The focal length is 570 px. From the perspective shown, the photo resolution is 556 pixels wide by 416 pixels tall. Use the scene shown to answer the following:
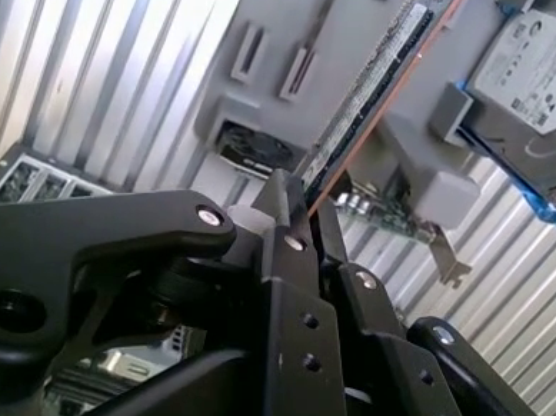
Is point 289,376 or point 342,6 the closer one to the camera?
point 289,376

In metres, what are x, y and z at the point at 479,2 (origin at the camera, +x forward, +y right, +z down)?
(0.390, 0.138, -0.140)

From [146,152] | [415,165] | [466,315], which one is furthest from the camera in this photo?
[466,315]

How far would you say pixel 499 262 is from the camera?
0.502 m

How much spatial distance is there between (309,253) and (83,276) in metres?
0.050

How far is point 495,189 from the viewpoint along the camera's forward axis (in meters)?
0.466

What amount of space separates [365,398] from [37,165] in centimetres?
37.4

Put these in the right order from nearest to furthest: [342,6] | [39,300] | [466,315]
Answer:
1. [39,300]
2. [342,6]
3. [466,315]

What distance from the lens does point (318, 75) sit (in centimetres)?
40.5

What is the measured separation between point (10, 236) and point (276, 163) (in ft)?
0.944

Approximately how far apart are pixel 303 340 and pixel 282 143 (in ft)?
1.030

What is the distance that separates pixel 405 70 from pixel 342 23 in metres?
0.275

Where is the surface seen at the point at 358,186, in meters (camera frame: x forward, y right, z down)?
(0.398, 0.056, -0.015)

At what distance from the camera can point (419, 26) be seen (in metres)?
0.133

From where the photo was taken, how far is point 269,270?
0.103 metres

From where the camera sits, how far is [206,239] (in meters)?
0.101

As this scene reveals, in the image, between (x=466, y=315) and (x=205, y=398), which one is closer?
(x=205, y=398)

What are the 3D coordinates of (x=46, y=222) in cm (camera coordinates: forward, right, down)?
(8.3, -3.4, 0.2)

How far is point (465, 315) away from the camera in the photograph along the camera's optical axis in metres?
0.528

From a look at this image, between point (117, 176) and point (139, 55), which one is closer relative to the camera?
point (139, 55)

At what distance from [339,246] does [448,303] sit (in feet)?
1.380

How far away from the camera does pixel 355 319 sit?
10.7 centimetres

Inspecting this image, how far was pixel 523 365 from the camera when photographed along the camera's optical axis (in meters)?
0.565
